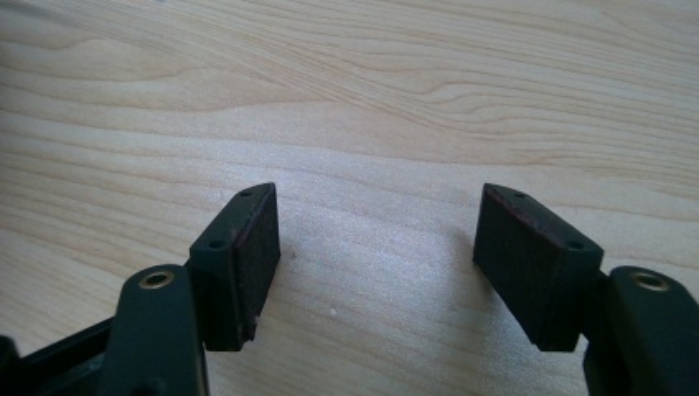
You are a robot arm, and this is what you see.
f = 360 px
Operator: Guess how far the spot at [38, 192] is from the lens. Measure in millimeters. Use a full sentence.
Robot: The spot at [38, 192] has a depth from the camera of 120 mm.
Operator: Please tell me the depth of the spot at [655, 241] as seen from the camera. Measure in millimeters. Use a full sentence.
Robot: From the lens, the spot at [655, 241] is about 114 mm away.
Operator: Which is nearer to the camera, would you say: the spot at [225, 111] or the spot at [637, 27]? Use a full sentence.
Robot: Of the spot at [225, 111] and the spot at [637, 27], the one in front from the camera's view is the spot at [225, 111].
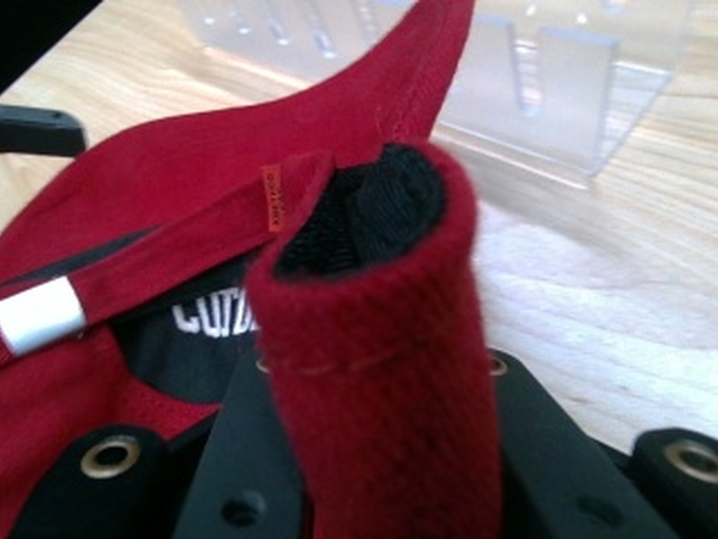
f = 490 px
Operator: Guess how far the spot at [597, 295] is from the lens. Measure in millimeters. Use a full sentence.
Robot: The spot at [597, 295] has a depth from the camera of 191 mm.
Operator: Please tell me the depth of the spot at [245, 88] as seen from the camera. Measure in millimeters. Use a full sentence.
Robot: From the lens, the spot at [245, 88] is about 318 mm away.
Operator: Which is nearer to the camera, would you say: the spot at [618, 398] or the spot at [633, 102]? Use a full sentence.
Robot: Of the spot at [618, 398] and the spot at [633, 102], the one in front from the camera's view is the spot at [618, 398].
